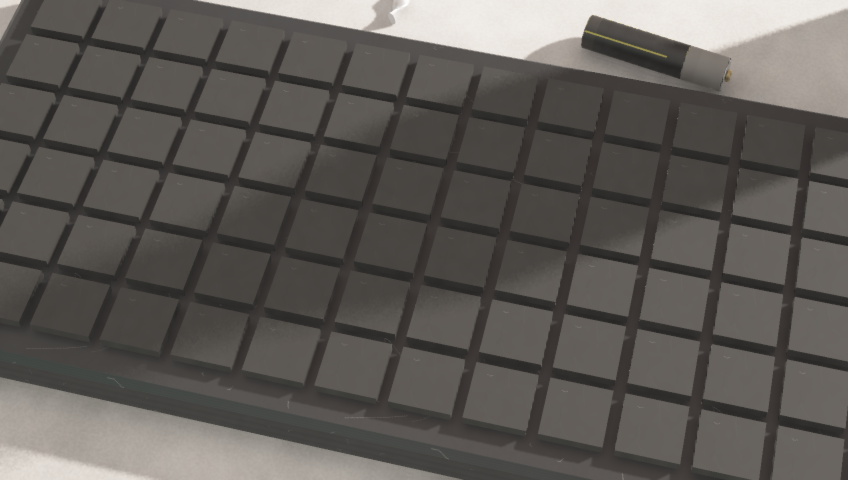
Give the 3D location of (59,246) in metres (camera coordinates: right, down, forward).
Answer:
(-0.098, 0.002, 0.403)

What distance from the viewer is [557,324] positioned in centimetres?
38.8

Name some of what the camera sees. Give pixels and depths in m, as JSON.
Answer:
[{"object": "battery", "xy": [656, 53], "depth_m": 0.445}]

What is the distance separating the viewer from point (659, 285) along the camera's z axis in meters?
0.391

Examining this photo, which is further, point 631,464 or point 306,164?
point 306,164

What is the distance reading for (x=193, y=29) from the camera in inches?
17.36

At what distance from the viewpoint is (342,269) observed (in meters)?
0.398

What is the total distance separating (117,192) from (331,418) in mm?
90

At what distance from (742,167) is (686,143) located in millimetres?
17

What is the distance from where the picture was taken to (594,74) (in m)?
0.434

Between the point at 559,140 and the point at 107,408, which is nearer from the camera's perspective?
the point at 107,408

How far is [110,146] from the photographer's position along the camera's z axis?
41.7cm

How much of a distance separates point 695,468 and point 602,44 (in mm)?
143

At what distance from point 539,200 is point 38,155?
0.456 ft

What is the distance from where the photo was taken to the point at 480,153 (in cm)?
41.5

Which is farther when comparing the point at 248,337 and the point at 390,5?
the point at 390,5

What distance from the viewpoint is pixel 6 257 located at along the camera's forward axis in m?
0.400

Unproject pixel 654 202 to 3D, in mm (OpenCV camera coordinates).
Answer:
(63, -10, 409)
